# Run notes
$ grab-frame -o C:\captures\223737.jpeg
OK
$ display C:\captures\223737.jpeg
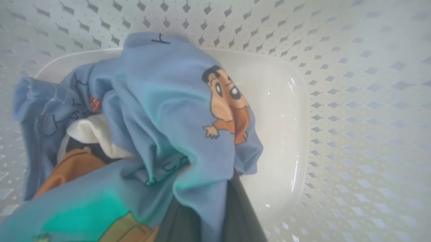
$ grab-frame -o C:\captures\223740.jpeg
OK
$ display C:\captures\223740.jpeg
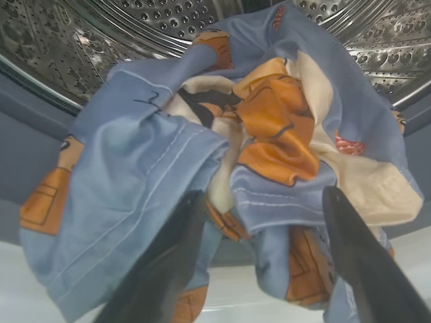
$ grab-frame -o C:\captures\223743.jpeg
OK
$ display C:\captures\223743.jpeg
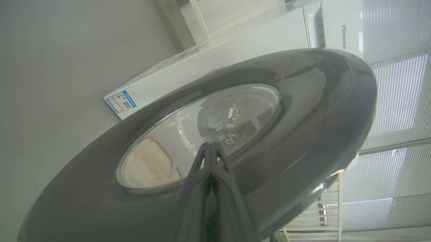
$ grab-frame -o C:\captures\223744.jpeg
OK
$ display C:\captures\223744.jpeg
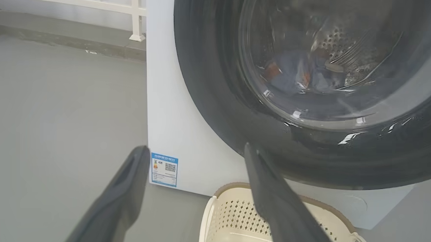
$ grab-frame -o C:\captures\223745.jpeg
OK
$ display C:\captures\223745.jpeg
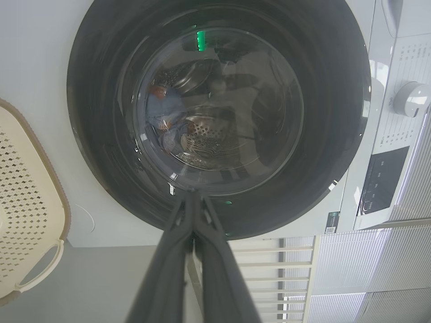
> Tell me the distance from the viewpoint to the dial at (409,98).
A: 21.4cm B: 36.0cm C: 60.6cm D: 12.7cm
B
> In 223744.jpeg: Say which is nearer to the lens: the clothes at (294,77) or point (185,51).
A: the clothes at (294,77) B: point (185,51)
B
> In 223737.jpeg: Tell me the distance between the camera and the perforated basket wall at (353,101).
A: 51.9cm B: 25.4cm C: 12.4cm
C
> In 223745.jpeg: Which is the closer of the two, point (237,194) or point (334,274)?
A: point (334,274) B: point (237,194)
B
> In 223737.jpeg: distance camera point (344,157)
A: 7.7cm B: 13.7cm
B
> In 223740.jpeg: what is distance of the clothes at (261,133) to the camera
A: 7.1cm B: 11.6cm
B
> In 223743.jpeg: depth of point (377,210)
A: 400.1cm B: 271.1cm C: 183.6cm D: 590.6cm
C
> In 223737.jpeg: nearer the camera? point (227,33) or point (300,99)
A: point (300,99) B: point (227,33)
B
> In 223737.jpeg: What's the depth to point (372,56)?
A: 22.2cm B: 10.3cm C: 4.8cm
B
